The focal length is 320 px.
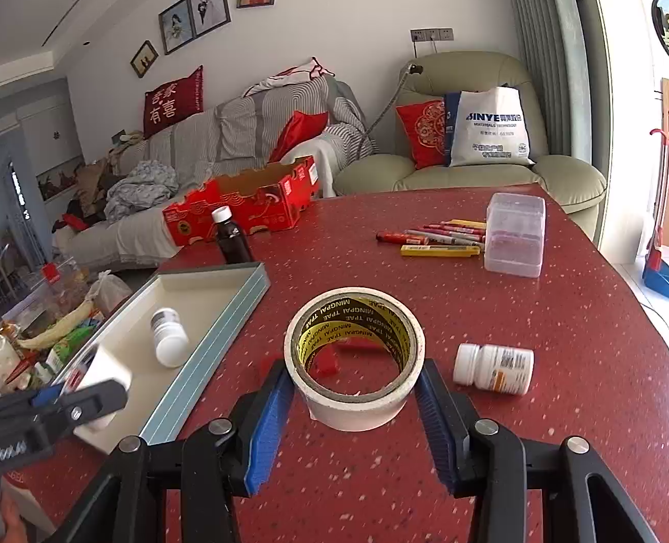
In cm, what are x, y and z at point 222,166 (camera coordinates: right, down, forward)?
(-70.3, -65.4, 181.2)

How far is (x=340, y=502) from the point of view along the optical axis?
157mm

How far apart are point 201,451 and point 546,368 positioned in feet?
0.816

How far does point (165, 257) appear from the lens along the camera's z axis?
5.166 feet

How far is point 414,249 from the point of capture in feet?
1.303

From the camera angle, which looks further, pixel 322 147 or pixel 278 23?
pixel 278 23

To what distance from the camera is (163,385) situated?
273mm

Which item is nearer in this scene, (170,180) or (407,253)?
(407,253)

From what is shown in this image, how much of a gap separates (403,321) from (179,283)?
427mm

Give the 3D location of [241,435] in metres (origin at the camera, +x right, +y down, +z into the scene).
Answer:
(-0.024, 0.042, 0.071)

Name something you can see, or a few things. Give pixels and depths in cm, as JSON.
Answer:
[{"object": "table", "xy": [582, 345], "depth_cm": 20.9}]

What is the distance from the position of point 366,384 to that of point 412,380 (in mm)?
156

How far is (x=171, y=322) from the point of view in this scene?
0.302 metres

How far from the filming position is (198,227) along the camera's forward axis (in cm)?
60.6

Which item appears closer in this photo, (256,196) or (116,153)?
(256,196)

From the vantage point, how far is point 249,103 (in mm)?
1703

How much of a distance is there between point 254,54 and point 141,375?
2.185 metres

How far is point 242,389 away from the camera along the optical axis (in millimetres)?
261
